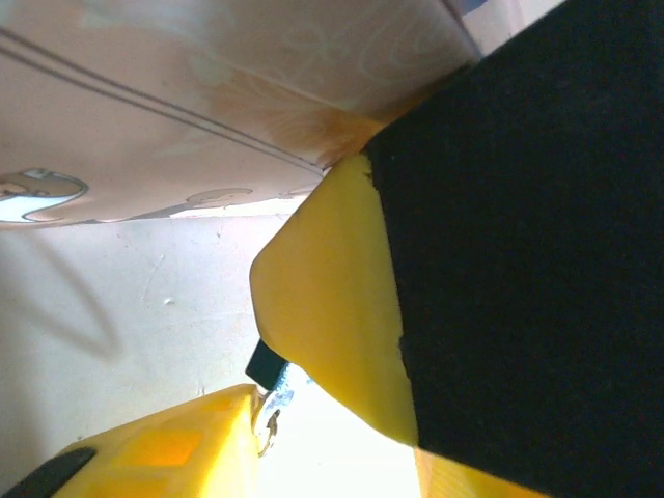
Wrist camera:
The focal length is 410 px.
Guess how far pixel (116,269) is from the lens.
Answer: Roughly 0.093 m
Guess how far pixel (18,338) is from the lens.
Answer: Roughly 0.075 m
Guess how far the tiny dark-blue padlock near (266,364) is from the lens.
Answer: Roughly 0.082 m
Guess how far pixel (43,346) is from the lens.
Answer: Roughly 0.078 m
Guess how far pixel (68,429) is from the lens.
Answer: Roughly 0.079 m
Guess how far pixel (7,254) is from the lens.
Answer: Roughly 0.077 m
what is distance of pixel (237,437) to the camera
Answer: Roughly 0.068 m
